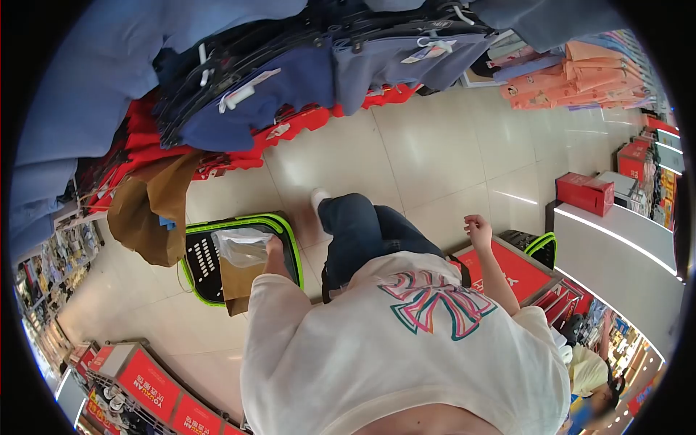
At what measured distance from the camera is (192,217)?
1078mm

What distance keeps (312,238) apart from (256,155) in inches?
21.99

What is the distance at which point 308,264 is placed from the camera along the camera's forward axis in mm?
1273

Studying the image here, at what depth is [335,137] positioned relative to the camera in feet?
3.522

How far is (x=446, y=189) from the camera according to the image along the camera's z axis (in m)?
1.250

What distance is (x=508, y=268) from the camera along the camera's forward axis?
895 millimetres

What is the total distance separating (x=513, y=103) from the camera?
0.615 m

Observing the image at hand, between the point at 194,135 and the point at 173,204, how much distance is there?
0.173 meters

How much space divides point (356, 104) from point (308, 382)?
563 millimetres

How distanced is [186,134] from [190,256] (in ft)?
2.486

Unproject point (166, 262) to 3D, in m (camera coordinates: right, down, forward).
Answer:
(-0.485, 0.096, 0.430)

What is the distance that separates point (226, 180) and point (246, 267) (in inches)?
23.02

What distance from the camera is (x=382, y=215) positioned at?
690 millimetres

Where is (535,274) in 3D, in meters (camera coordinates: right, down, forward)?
(0.918, 0.240, 0.800)

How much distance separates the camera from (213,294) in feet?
2.752

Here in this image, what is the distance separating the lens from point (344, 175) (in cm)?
115.1

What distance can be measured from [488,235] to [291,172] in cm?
94.0

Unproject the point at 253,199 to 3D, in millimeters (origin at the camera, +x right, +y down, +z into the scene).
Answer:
(-528, -145, 1123)
